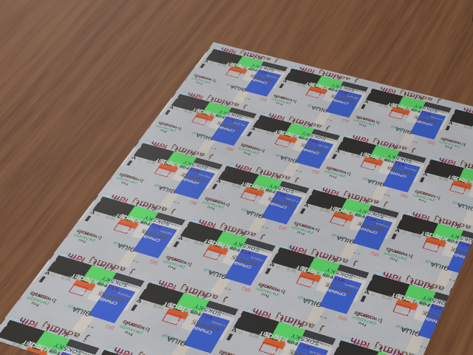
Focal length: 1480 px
* **the spot at pixel (256, 195) distance to camera:** 0.858 metres
* **the spot at pixel (256, 46) distance from viewpoint:** 0.977 metres
* **the spot at pixel (389, 135) z distance from camera:** 0.905 metres
* **the spot at pixel (260, 273) depth (from camera):** 0.808 metres
* **distance camera to the spot at pixel (420, 105):** 0.930 metres
* **distance from the spot at pixel (389, 135) to the spot at pixel (260, 273):** 0.148 metres
* **the spot at pixel (57, 187) depth from viewpoint:** 0.861 metres
